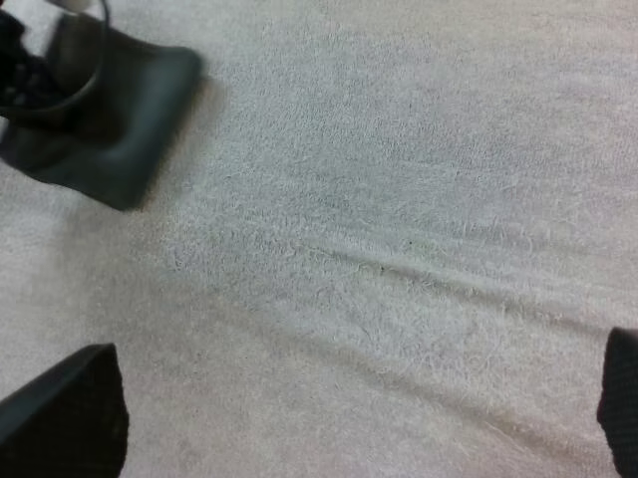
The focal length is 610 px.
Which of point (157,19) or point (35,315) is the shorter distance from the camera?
Point (35,315) is nearer the lens.
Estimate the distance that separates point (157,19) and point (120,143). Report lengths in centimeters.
Around 16.7 cm.
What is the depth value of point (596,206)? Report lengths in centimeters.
That's 38.9 cm.
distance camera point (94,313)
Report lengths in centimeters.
It's 51.0 cm away.
